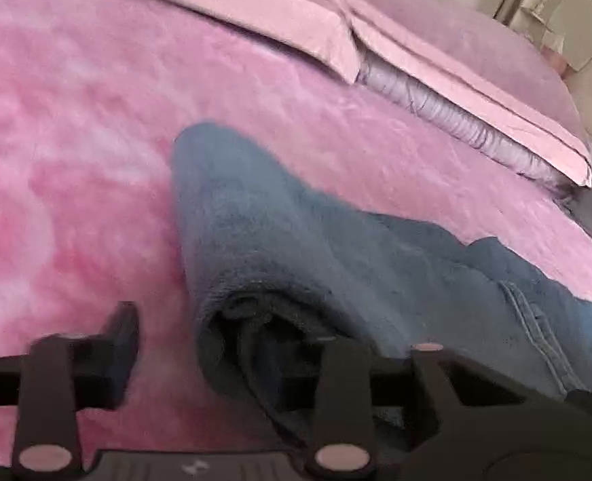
the surface at <25, 285>–the surface at <206, 3> distance: 24.1 inches
camera range to the surface at <206, 3>: 26.2 inches
camera range to the surface at <87, 285>: 7.4 inches
the surface at <176, 22> camera depth: 24.3 inches
